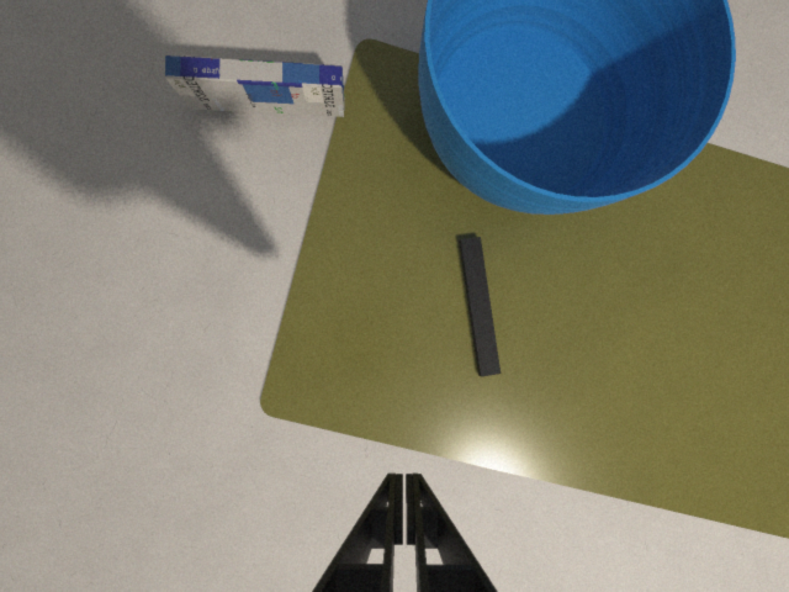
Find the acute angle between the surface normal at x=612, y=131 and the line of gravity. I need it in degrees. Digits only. 65
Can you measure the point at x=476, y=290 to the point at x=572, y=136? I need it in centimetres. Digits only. 12
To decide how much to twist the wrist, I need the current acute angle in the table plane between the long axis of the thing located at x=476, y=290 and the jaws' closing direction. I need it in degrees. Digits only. 82
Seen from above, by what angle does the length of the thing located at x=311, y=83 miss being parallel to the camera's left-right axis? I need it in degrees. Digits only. 1
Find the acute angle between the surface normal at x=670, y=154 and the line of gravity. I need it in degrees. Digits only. 86
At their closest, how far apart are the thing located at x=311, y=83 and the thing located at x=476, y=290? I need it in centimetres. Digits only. 11
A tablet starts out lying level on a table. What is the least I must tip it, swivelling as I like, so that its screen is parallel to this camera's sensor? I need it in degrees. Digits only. 5
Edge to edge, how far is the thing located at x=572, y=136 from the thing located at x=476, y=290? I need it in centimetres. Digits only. 2
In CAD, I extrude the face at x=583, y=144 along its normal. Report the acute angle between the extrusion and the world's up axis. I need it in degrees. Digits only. 0
